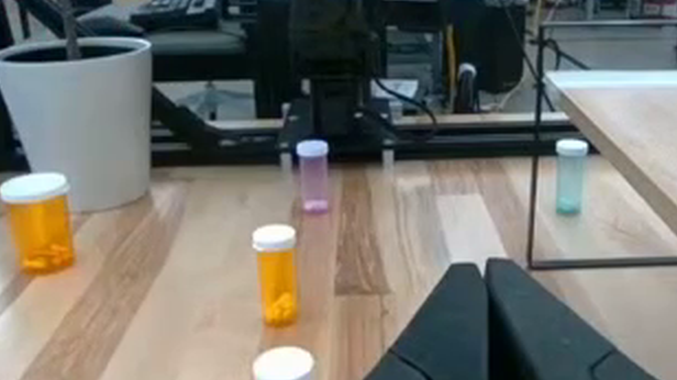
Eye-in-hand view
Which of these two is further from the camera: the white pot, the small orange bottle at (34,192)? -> The white pot.
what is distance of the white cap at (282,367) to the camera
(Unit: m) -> About 0.309 m.
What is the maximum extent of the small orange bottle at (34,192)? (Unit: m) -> About 0.073 m.
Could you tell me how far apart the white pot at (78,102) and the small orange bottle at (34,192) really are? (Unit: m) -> About 0.113 m.
